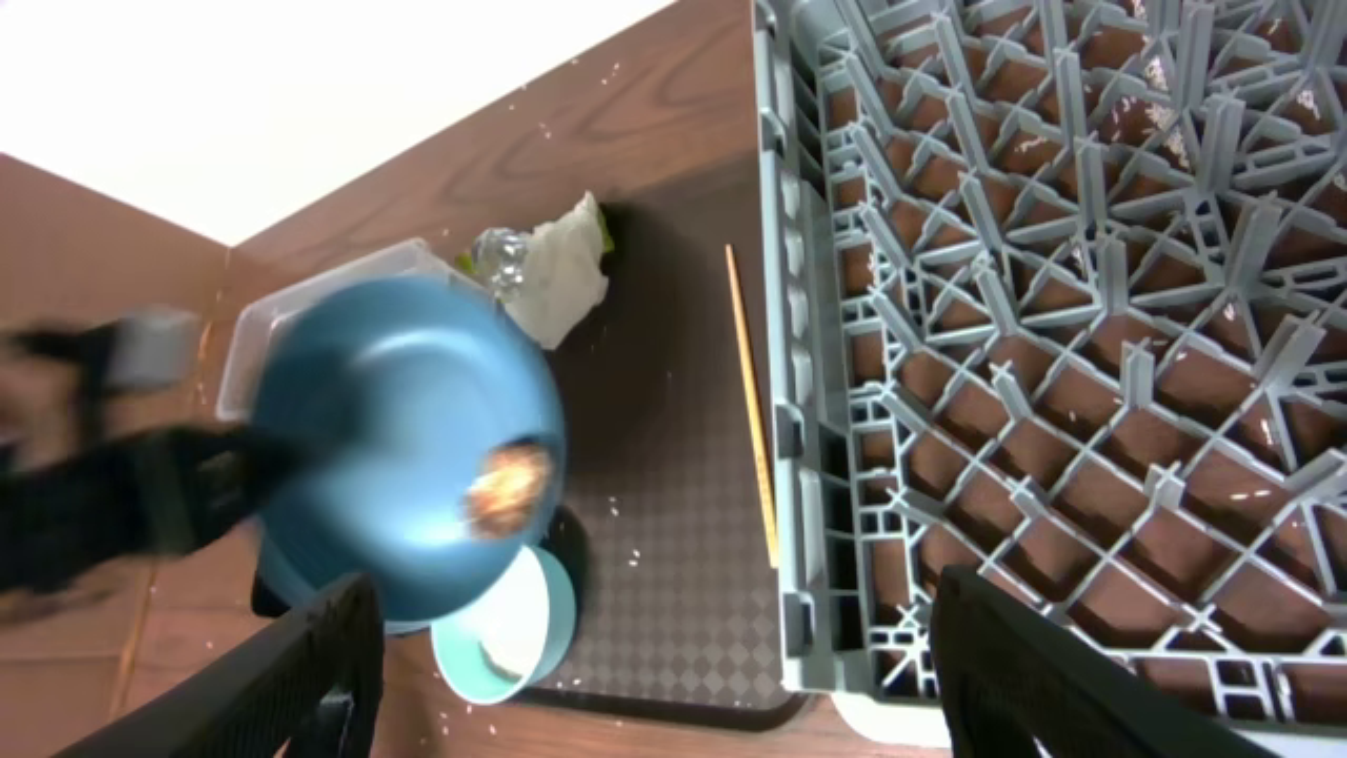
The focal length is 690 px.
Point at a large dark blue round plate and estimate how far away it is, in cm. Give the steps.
Position in the image: (405, 386)
Endpoints: (402, 278), (416, 625)
Size in the image = √((416 − 402)² + (625 − 278)²) = 347 px
Physical size ≈ 19.6 cm
Depth = focal length × physical size / size in the image = 690 × 19.6 / 347 = 39.0 cm
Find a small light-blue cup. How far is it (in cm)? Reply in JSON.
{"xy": [485, 685], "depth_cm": 50.5}
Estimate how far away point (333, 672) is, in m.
0.08
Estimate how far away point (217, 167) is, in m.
0.89
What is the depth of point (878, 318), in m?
0.43
